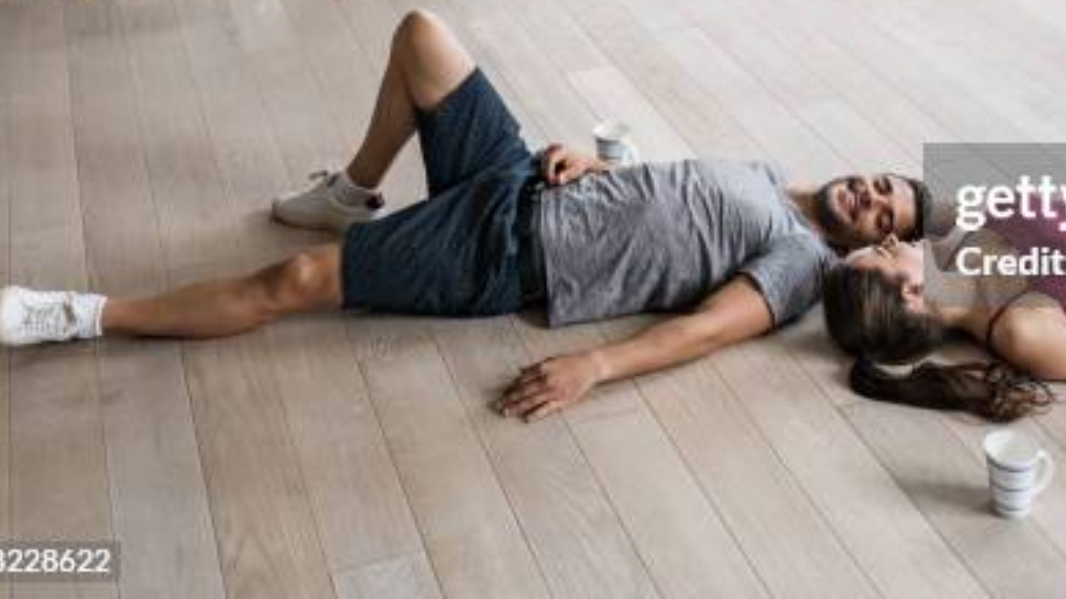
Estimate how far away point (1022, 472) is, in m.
3.240
